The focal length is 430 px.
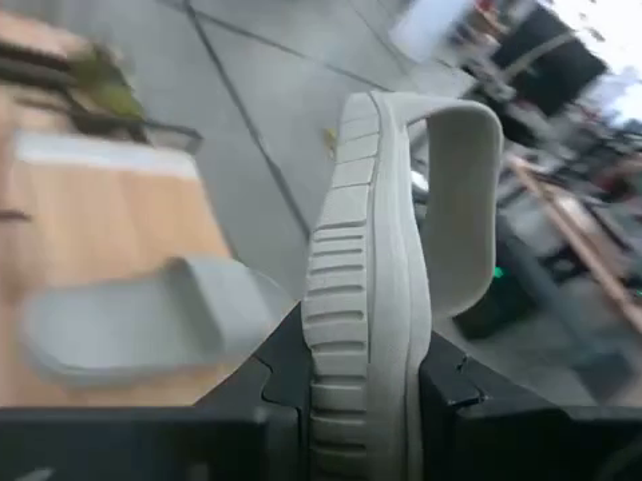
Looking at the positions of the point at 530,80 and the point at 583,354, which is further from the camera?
the point at 530,80

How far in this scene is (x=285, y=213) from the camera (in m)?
2.390

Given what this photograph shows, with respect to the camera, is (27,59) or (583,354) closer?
(27,59)

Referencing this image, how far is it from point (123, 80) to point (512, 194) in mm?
2941

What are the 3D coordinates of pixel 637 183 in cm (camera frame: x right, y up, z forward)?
(214.1, 38.5, 299.8)

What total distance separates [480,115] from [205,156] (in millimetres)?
2199

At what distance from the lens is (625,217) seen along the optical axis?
9.482 ft

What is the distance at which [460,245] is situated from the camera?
7.91 inches

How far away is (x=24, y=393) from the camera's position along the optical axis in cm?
41.5

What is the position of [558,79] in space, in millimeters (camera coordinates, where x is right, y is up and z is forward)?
(1505, 1023, 2796)

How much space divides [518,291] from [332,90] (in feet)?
7.704

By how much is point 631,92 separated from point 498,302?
205.4 centimetres

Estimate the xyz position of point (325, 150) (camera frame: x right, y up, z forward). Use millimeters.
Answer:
(31, 648, 3126)

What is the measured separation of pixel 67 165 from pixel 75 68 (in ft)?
0.943

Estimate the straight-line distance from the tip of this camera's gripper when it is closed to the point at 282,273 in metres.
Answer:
1.990

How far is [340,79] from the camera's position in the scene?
13.698 ft

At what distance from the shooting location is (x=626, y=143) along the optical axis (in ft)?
9.847

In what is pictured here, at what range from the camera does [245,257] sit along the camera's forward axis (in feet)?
6.515

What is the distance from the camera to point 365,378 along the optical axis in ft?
0.246

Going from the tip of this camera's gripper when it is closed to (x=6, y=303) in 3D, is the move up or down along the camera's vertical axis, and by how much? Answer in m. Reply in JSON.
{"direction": "down", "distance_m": 0.050}

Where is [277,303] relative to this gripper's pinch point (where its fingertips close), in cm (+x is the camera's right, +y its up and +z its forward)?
(-5.1, -4.6, 33.6)

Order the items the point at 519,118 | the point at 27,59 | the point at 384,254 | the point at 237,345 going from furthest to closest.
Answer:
the point at 519,118, the point at 27,59, the point at 237,345, the point at 384,254

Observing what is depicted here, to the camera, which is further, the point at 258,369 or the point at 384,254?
the point at 384,254

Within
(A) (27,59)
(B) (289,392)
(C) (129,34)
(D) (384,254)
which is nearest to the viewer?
(B) (289,392)

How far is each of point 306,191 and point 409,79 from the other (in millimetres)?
3403

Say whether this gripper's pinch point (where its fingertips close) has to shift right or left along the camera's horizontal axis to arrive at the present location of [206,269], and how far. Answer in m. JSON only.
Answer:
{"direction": "left", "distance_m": 0.109}

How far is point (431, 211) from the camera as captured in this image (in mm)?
202
